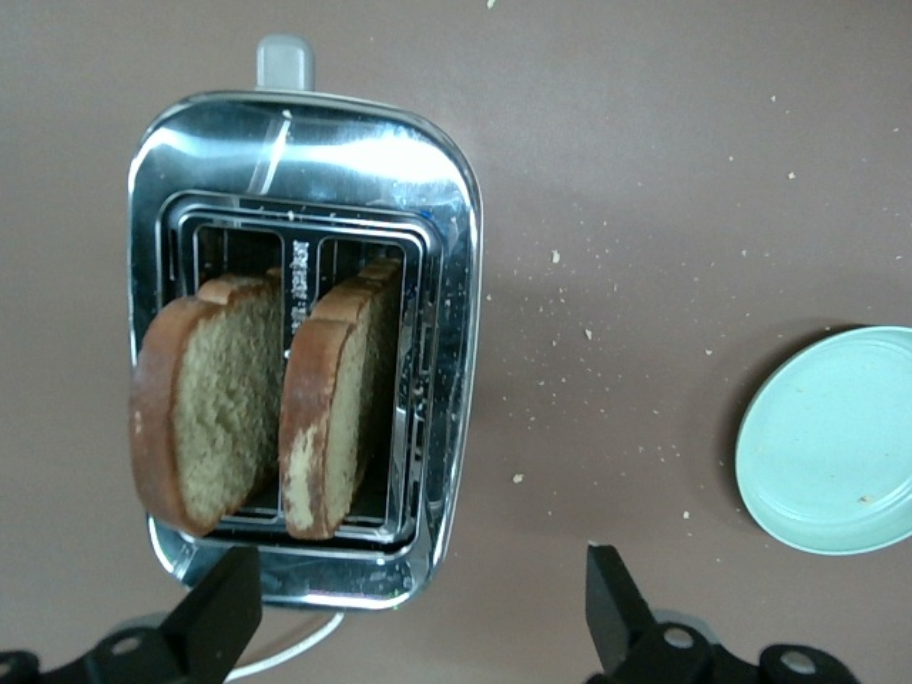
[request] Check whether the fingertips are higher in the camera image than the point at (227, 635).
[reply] Yes.
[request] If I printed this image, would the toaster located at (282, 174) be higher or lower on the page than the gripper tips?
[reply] In the image, the toaster located at (282, 174) appears higher than the gripper tips.
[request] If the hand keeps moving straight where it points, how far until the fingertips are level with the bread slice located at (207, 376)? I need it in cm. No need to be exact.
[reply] 6 centimetres ahead.
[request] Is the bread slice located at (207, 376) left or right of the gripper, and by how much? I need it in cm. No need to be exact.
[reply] 9 centimetres left.
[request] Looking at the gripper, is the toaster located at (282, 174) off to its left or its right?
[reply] Left, that's it.
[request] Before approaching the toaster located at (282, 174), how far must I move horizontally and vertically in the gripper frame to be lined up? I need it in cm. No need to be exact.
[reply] It's 6 centimetres left and 13 centimetres up in the gripper's frame.
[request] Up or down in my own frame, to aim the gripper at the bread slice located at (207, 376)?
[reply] It's up.
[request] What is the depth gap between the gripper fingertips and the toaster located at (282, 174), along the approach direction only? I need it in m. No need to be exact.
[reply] Around 0.07 metres to go.
